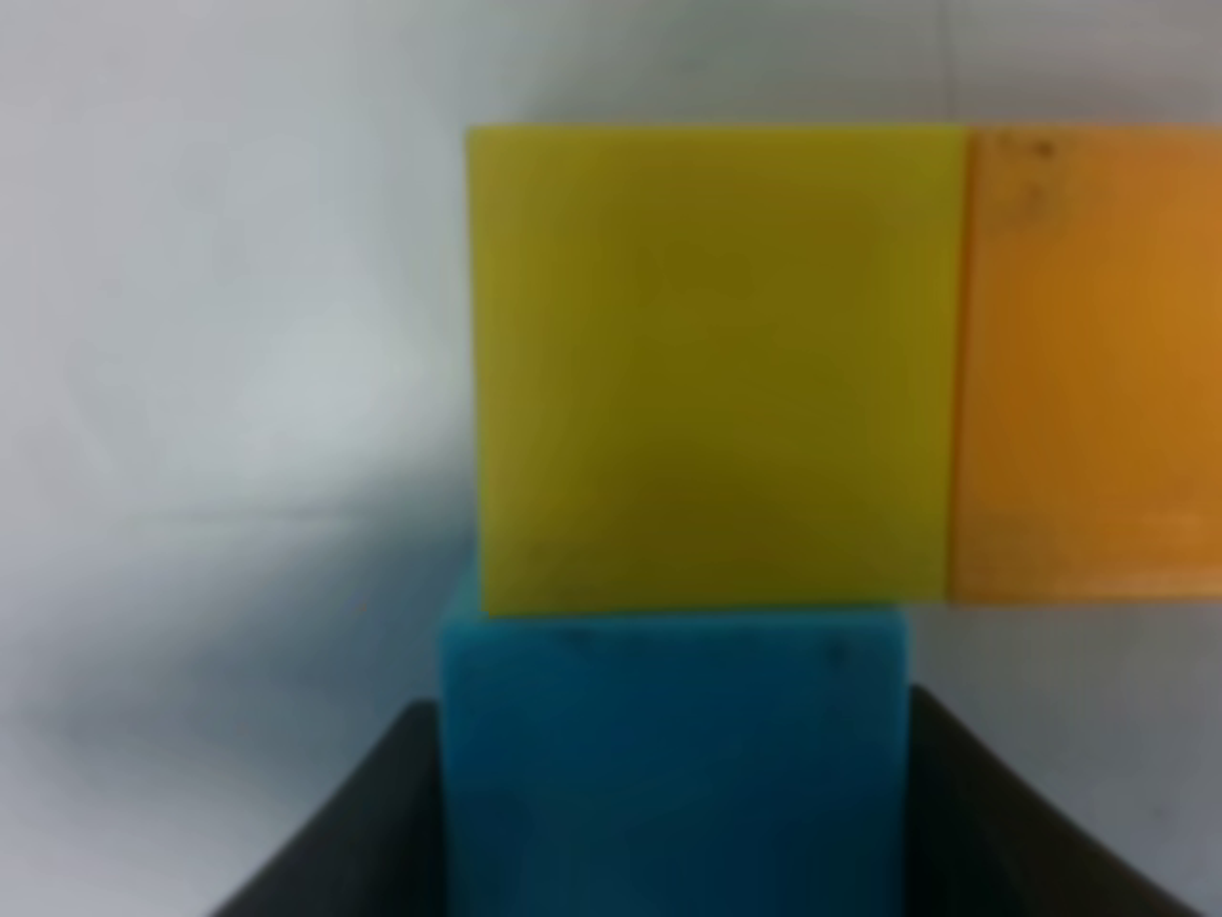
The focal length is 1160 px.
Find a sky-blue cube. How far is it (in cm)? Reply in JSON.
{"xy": [673, 755], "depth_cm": 9.7}
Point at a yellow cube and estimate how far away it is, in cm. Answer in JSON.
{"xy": [711, 365], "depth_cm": 9.5}
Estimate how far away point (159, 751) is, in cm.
13.4
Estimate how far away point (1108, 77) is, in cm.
12.7
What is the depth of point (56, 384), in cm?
12.7
